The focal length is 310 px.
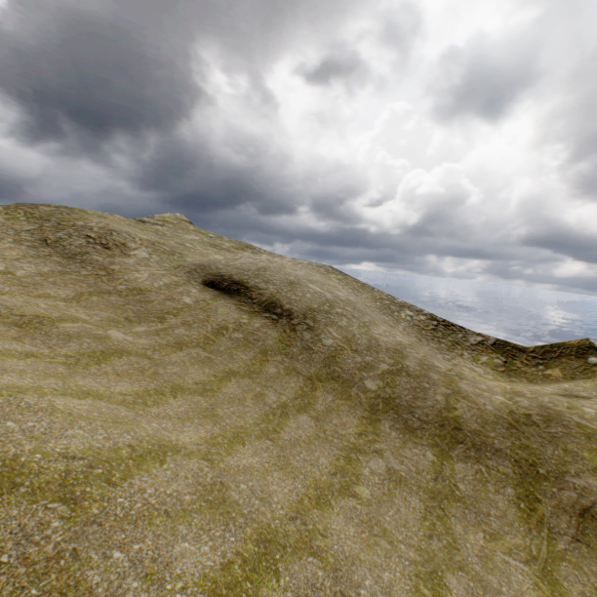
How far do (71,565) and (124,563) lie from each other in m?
0.65

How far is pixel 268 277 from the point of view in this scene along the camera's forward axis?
974 inches

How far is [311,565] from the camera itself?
628 cm

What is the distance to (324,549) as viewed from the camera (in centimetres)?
679

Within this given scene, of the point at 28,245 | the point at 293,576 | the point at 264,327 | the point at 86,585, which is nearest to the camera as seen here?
the point at 86,585

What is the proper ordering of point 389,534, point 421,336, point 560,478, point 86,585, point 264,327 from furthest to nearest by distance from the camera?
point 421,336 > point 264,327 > point 560,478 > point 389,534 > point 86,585

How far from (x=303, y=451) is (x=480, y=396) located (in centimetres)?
1092

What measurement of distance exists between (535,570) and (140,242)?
1192 inches

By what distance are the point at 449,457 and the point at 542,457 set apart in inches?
163

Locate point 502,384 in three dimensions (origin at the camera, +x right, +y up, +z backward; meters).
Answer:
(12.38, -5.23, -18.87)

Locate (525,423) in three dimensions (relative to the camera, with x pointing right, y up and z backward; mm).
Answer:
(10705, -5916, -14716)

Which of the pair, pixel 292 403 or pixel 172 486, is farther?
pixel 292 403

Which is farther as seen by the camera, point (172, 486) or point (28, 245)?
point (28, 245)

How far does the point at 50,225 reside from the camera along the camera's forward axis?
995 inches

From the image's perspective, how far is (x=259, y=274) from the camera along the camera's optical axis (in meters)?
25.0

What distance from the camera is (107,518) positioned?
4.90 meters

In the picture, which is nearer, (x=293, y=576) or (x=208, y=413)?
(x=293, y=576)

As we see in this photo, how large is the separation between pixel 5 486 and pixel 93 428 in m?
2.21

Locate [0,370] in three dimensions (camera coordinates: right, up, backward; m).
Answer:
(-7.54, -1.82, -8.01)

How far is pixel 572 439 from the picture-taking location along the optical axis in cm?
1404

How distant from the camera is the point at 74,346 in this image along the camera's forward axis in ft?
38.4

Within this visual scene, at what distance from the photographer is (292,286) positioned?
78.5 feet

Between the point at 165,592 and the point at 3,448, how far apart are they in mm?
3349
